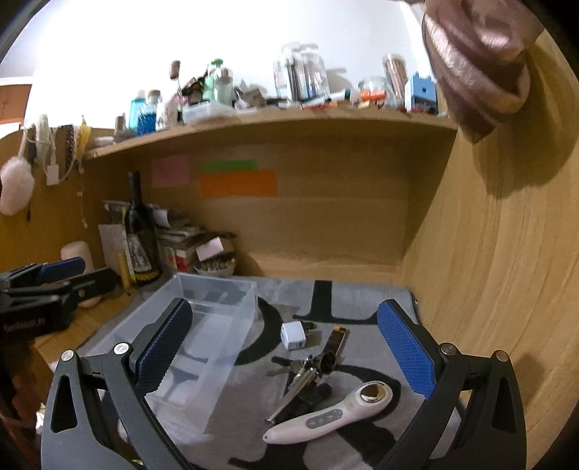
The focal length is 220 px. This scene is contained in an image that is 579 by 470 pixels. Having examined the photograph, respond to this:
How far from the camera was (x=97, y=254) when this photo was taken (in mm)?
435

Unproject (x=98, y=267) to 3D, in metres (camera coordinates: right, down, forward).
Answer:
(-0.488, 0.080, 0.433)

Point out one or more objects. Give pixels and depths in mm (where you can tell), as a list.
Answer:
- wooden side wall [488, 271]
- wooden shelf [275, 124]: 295 mm

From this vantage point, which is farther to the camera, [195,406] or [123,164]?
[123,164]

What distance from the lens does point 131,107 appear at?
1.308 ft

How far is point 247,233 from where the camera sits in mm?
563

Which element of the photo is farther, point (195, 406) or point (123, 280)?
point (123, 280)

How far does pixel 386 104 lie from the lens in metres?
0.300

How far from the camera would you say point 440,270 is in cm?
30.0

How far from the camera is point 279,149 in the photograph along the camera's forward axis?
489mm

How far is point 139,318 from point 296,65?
0.568 metres

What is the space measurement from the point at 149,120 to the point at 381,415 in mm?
610

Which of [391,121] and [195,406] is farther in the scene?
[391,121]

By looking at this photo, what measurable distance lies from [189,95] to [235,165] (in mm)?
228

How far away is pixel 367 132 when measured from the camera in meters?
0.350

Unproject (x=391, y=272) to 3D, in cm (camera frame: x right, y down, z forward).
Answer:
(28.1, 8.9, 51.9)

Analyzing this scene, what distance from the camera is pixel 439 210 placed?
310 mm

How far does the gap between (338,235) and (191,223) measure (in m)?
0.390
